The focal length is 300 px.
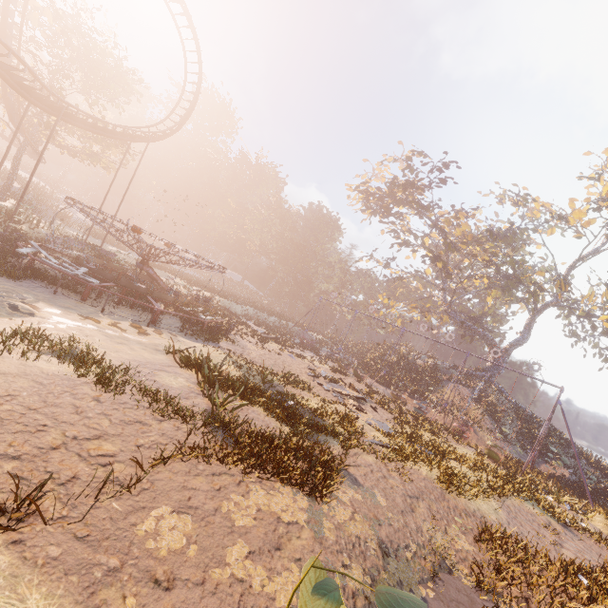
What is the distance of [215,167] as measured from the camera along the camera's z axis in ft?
254

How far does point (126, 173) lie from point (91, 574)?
286ft

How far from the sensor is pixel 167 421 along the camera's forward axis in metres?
7.29

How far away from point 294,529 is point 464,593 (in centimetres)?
445

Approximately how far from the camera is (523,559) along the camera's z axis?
793 cm

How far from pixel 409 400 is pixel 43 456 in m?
30.4

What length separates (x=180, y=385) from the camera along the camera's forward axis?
9594mm

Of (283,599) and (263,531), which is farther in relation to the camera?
(263,531)

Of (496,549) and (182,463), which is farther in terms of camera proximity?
(496,549)

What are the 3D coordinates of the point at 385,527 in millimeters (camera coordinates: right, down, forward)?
(1882, 5183, 7043)

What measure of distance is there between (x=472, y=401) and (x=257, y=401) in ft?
89.7

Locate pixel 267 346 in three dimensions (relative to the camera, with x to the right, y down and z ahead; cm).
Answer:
(-271, 314, 2255)

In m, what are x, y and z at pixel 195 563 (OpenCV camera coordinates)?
(-1.51, 3.60, 4.21)

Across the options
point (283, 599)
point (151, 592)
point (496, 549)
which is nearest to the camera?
point (151, 592)

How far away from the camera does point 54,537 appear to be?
147 inches

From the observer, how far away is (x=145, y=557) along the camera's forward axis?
3.99 meters

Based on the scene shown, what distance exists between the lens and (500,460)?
20.3m

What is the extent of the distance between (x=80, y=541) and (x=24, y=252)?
51.7 feet

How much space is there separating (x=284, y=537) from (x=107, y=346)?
842cm

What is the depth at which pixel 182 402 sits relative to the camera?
26.9 feet

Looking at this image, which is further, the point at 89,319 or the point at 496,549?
the point at 89,319

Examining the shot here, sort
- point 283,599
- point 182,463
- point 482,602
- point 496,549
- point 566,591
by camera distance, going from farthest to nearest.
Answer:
point 496,549 > point 566,591 > point 482,602 > point 182,463 > point 283,599

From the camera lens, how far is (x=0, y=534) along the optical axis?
351 cm
